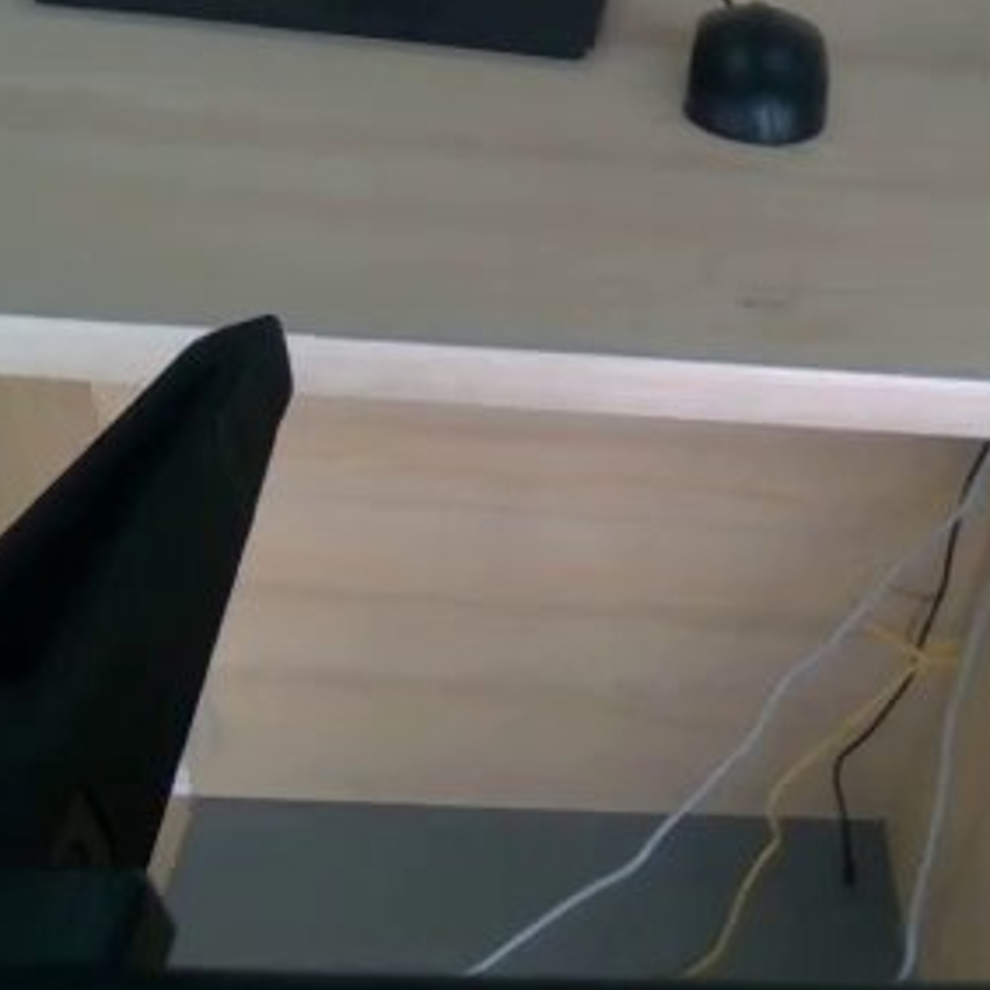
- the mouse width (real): 49 millimeters
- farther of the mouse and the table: The mouse
